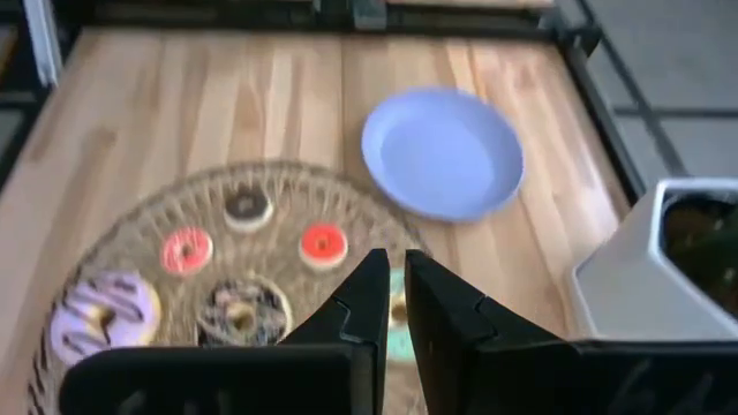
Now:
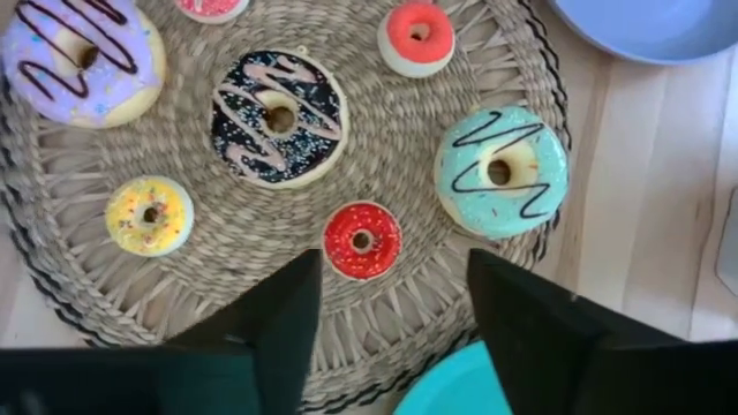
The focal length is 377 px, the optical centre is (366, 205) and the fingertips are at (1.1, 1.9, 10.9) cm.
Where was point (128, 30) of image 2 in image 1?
[136, 294]
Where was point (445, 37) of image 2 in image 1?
[339, 240]
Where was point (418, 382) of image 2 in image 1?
out of view
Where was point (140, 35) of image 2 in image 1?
[143, 294]
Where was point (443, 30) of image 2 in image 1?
[336, 237]
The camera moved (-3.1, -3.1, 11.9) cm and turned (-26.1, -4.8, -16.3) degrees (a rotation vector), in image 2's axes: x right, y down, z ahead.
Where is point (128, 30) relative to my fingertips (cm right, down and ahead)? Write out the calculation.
Match in image 1: (136, 294)
Lens distortion: small
With the camera's turn undone = (136, 294) rotated by (26.1, 4.8, 16.3) degrees = (179, 57)
Disparity in x = 179 − 128 = 51 px
Pixels from centre = 179 − 366 = -187 px
Depth = (focal length × move right − pixels from centre × move ahead) ÷ disparity = (377 × (-3.1) − (-187) × 11.9) ÷ 51 = (-1168.7 − (-2225.3)) ÷ 51 = 1056.6 ÷ 51 = 20.7 cm
Right of the camera ≈ -13.3 cm
Down from the camera ≈ -9.8 cm
From the fingertips = (right, down, depth) − fingertips = (-13.3, -9.8, 20.7) − (1.1, 1.9, 10.9) = (-14.4, -11.7, 9.8) cm
Between the fingers? no
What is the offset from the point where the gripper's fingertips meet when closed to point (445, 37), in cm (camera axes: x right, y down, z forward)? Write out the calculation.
Match in image 1: (339, 240)
Lens distortion: small
With the camera's turn undone = (339, 240) rotated by (26.1, 4.8, 16.3) degrees = (386, 59)
Disparity in x = 386 − 445 = -59 px
Pixels from centre = 386 − 366 = 20 px
Depth = (focal length × move right − pixels from centre × move ahead) ÷ disparity = (377 × (-3.1) − 20 × 11.9) ÷ (-59) = (-1168.7 − 238) ÷ (-59) = -1406.7 ÷ (-59) = 23.8 cm
Right of the camera = (x − centre x) × depth ÷ focal length = (445 − 366) × 23.8 ÷ 377 = 5.0 cm
Down from the camera = (y − centre y) × depth ÷ focal length = (37 − 205) × 23.8 ÷ 377 = -10.6 cm
From the fingertips = (right, down, depth) − fingertips = (5.0, -10.6, 23.8) − (1.1, 1.9, 10.9) = (3.9, -12.5, 12.9) cm
Between the fingers? no
